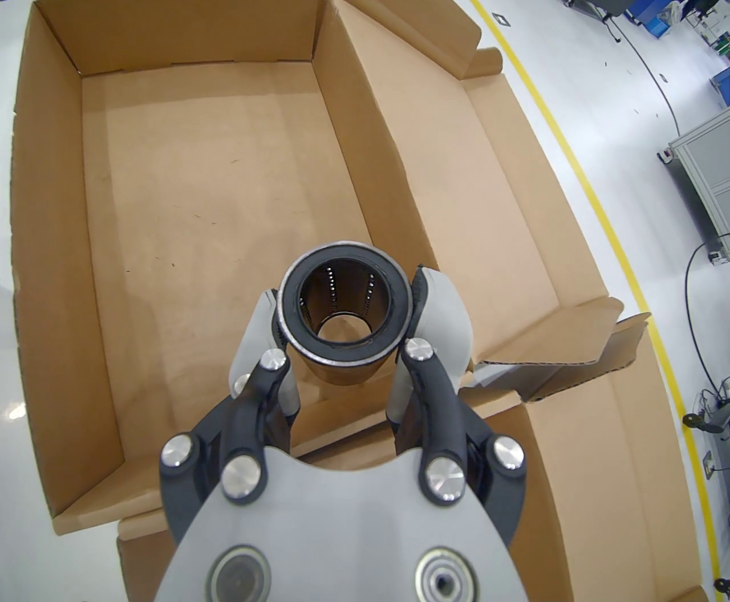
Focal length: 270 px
Measured from the camera, point <649, 274> is 129.6 centimeters away.
The camera's distance to point <628, 240> comes out to 130.9 centimeters.
Point <398, 205> has a depth from the camera of 18.7 centimeters.
The estimated depth of point <336, 82> from the camera is 22.6 centimeters.
Taking depth into account, point <336, 82> and point <649, 274> are 189.3 centimeters apart.
